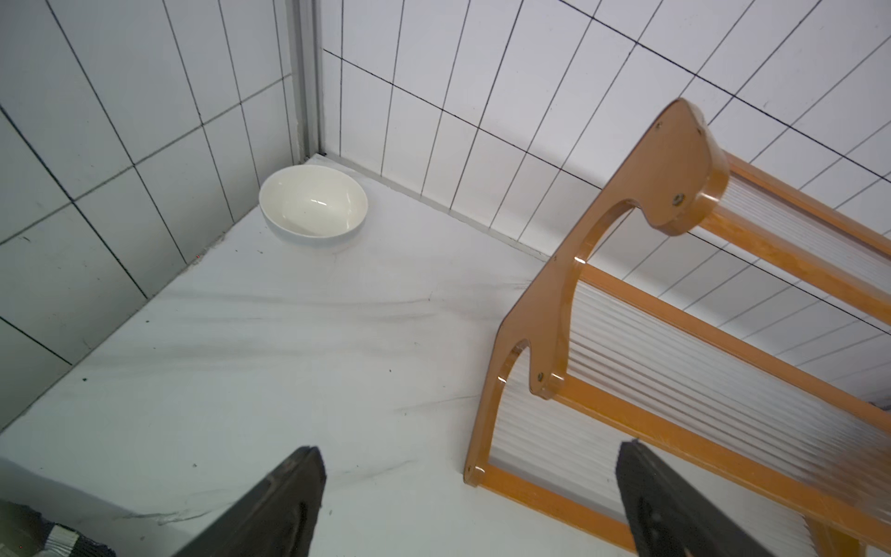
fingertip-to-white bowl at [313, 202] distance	43.7 centimeters
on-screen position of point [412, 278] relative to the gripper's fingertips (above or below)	above
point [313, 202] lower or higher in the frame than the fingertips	higher
